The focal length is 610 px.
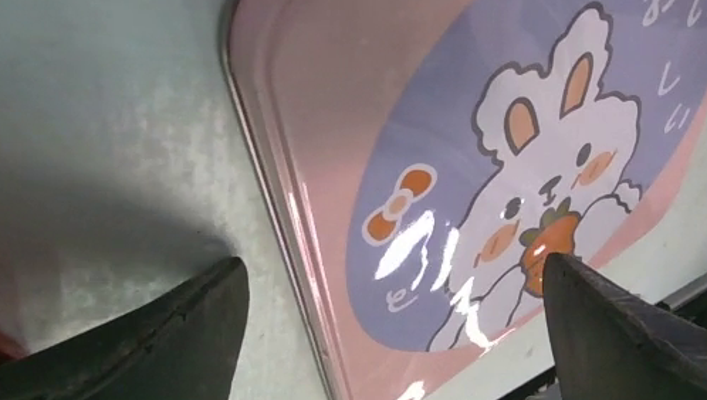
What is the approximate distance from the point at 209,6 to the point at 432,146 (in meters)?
0.065

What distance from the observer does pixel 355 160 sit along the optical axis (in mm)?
140

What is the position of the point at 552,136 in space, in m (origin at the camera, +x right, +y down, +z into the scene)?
(0.060, -0.019, 0.180)

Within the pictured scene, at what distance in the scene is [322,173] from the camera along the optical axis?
13.6cm

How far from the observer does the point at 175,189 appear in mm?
130

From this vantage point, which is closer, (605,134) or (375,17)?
(375,17)

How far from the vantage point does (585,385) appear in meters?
0.113

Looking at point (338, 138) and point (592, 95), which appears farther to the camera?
point (592, 95)

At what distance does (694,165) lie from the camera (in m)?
0.299

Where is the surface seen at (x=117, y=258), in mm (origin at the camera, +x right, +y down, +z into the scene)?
(-49, 12, 132)

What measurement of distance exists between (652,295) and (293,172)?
1.129ft

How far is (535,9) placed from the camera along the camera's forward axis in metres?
0.142

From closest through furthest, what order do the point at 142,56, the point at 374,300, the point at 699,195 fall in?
1. the point at 142,56
2. the point at 374,300
3. the point at 699,195

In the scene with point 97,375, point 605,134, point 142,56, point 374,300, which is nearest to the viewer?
point 97,375

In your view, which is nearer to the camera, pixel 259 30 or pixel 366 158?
pixel 259 30

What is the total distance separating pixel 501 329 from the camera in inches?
9.54

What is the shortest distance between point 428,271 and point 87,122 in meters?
0.108

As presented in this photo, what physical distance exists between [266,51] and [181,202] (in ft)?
0.132

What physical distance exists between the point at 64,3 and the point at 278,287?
9.2 centimetres

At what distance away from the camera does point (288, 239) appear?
153 millimetres

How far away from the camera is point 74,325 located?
136 mm

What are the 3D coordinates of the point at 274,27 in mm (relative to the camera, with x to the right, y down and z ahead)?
(-14, -31, 110)

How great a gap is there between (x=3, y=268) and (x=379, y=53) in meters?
0.083
